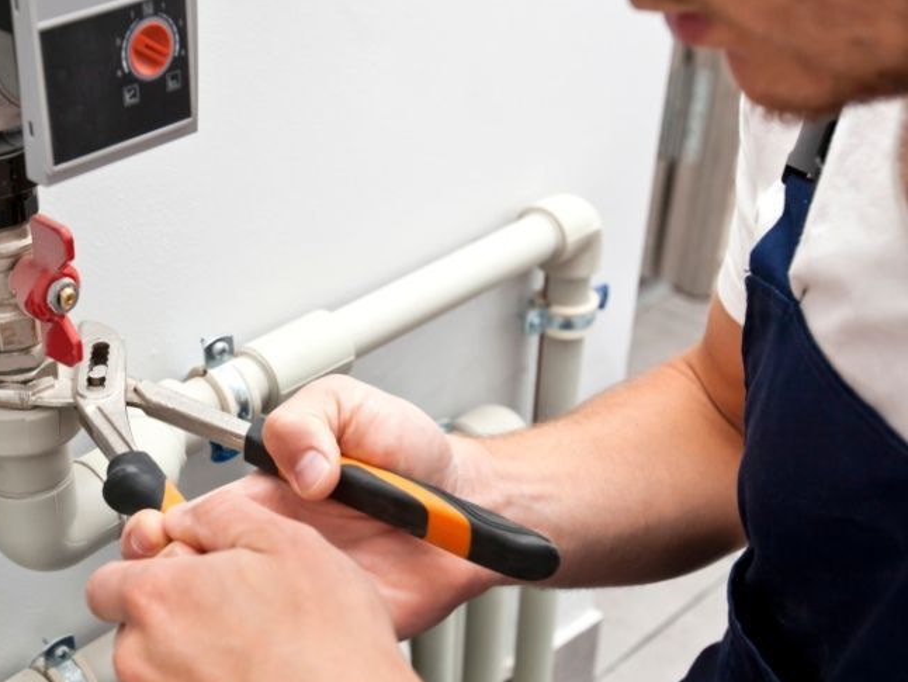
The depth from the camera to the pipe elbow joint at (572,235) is 119.2 centimeters.
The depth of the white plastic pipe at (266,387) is 105.5 centimeters.
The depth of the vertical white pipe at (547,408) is 128.3 centimeters.
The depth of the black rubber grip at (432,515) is 83.3 centimeters.
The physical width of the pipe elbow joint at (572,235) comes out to 4.1 centimeters.
